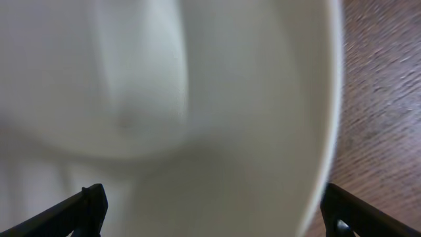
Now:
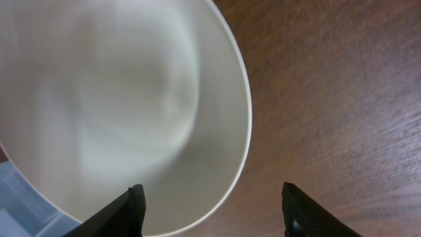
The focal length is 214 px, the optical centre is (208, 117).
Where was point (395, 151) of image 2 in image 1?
out of view
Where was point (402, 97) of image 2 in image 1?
out of view
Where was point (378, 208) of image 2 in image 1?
out of view
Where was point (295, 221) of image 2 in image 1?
on the gripper
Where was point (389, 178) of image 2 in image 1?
out of view
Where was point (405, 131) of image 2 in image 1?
out of view
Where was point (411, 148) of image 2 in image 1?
out of view
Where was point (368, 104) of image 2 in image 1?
out of view
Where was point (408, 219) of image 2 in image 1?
out of view
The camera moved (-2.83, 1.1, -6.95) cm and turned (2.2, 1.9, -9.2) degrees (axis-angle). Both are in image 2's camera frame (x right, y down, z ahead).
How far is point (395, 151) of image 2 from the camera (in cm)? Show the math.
Match in image 1: out of view, so can't triangulate
Estimated depth ≈ 15.1 cm
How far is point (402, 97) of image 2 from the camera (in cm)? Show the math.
Match in image 1: out of view, so can't triangulate
Estimated depth ≈ 14.0 cm
